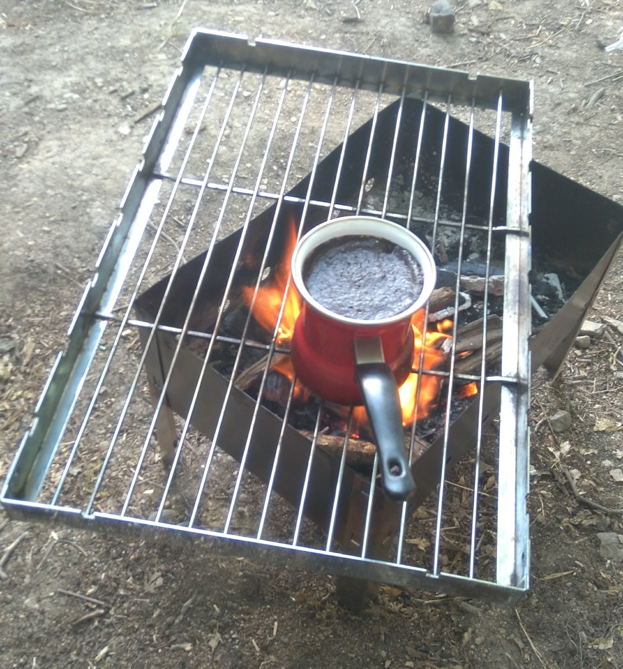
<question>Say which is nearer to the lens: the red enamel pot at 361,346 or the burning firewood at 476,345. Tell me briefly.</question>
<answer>Should be the red enamel pot.</answer>
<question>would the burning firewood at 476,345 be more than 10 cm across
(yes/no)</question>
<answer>no</answer>
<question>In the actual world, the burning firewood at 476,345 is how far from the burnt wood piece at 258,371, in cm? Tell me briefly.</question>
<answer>Best guess: 18.4 cm.</answer>
